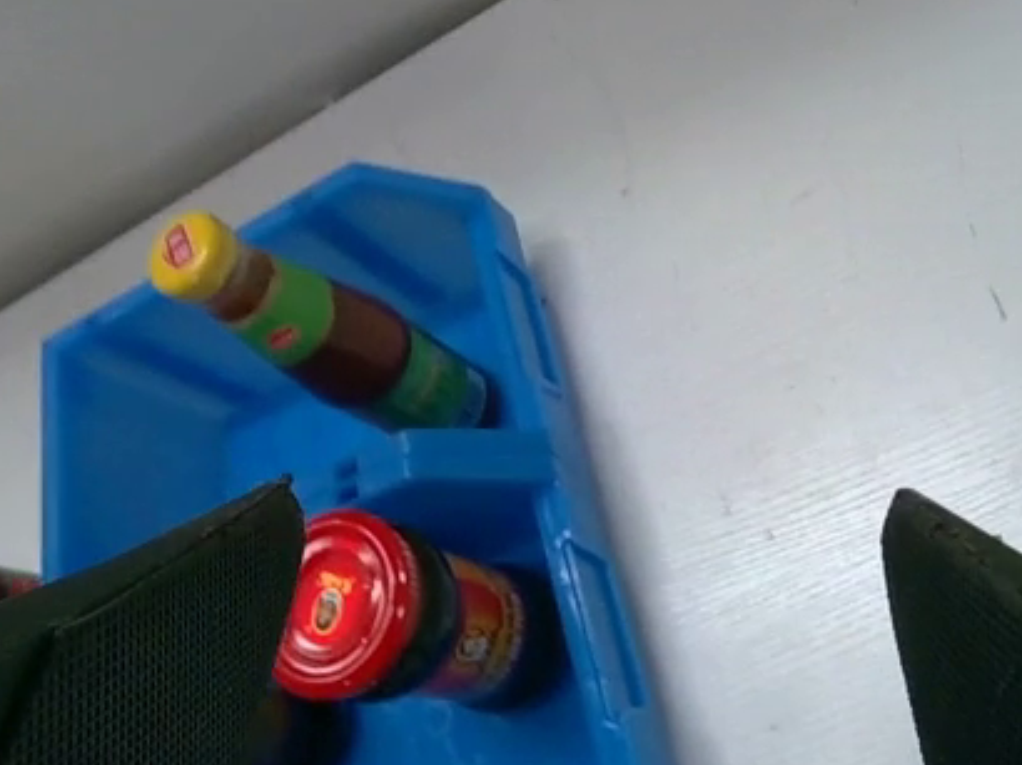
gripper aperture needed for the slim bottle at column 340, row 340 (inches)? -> 1.7 inches.
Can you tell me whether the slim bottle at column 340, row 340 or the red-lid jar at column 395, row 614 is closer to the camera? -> The red-lid jar.
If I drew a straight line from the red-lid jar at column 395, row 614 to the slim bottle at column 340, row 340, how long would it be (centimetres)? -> 12.7 centimetres.
